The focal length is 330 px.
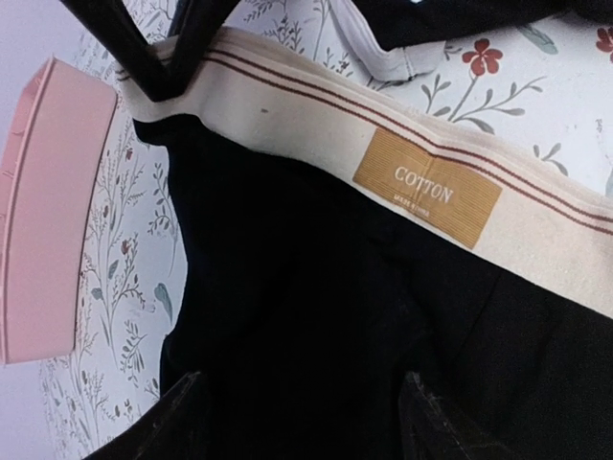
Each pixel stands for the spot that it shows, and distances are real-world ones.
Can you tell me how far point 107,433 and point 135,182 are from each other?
237mm

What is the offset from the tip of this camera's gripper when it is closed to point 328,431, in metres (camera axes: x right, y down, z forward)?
(0.009, 0.030, 0.019)

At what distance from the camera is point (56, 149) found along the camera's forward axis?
0.740 feet

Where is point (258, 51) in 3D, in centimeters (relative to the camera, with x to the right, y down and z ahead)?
(-1.7, -6.5, 11.0)

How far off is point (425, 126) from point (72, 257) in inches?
12.27

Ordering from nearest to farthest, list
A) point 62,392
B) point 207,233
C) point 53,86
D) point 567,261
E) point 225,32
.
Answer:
point 567,261 < point 225,32 < point 207,233 < point 53,86 < point 62,392

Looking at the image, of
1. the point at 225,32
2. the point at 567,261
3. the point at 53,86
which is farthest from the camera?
the point at 53,86

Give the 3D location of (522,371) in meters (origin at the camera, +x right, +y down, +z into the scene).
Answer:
(0.072, 0.048, 0.084)

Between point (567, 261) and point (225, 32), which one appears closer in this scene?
point (567, 261)

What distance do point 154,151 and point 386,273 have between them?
7.37 inches

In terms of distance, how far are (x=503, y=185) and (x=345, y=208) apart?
0.060 m

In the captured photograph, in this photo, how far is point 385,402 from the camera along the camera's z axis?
0.105 m

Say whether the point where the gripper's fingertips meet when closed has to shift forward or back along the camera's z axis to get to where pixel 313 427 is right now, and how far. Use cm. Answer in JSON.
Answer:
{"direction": "forward", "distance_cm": 2.1}

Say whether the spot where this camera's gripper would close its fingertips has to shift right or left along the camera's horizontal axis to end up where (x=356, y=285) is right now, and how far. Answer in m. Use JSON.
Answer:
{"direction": "right", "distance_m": 0.019}

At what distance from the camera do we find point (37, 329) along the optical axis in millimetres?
228

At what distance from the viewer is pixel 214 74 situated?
4.57 inches

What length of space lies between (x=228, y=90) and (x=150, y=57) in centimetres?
3.3

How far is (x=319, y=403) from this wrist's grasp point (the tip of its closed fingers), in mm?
29

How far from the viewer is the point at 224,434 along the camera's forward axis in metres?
0.128

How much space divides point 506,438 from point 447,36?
14.9cm

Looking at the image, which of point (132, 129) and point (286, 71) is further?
point (132, 129)

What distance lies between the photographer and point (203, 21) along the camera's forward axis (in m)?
0.093

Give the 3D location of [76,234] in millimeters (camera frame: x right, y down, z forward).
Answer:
(-216, 8, 259)

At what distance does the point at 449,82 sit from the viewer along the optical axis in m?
0.117

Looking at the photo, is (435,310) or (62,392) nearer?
(435,310)

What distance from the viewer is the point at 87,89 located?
23.8 centimetres

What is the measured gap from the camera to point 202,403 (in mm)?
88
